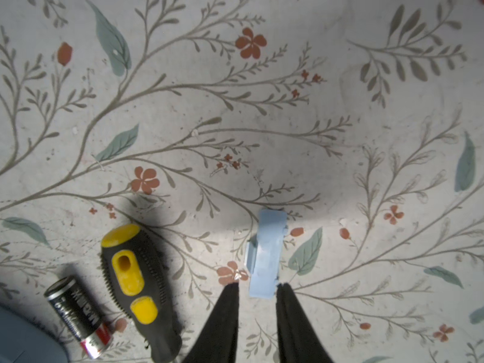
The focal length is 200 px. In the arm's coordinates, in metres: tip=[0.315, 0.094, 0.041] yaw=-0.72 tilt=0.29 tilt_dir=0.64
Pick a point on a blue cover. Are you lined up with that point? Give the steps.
Blue cover: at (266, 255)
Where the gripper would land: (258, 252)
Error right in the image ≈ 0.006 m
Error up in the image ≈ -0.002 m
Image right, in the arm's axes = (cos(yaw), sin(yaw)) = (cos(-0.72), sin(-0.72)) = (0.752, -0.659)
Image up, in the arm's axes = (-sin(yaw), cos(yaw)) = (0.659, 0.752)
Move = error right · image right + error up · image up = 0.006 · (0.752, -0.659) + (-0.002) · (0.659, 0.752) = (0.003, -0.005) m
Target = tip + move = (0.315, 0.094) + (0.003, -0.005) = (0.318, 0.089) m
Distance to move = √(0.003² + (-0.005)²) = 0.006 m
Lined up (within 0.02 m)? 0.006 < 0.02, so yes
